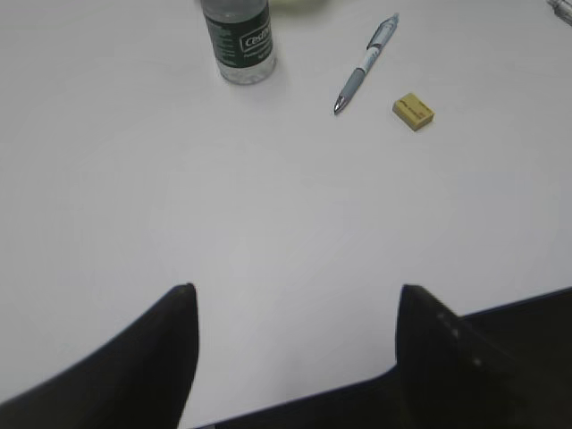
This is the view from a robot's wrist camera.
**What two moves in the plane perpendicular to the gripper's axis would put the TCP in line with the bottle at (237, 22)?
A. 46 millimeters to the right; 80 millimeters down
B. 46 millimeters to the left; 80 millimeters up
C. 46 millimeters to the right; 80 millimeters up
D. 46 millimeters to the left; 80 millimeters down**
B

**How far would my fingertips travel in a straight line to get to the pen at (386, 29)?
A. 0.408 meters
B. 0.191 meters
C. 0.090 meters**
A

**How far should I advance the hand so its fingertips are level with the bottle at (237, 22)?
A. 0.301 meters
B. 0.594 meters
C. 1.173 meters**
A

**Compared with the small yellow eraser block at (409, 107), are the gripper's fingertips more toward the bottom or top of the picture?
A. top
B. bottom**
B

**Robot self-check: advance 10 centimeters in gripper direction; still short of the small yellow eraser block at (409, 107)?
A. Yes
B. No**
A

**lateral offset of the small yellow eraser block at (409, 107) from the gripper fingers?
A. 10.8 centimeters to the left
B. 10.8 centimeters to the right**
B

